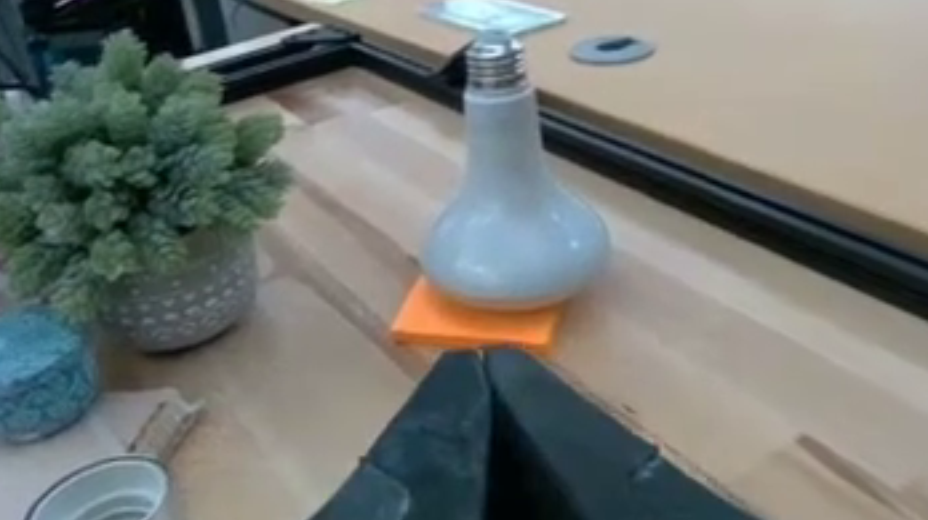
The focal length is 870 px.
Is the gripper going to be short of the orange sticky note at (436, 321) even after moving 50 centimetres in the direction it points? Answer yes or no.

no

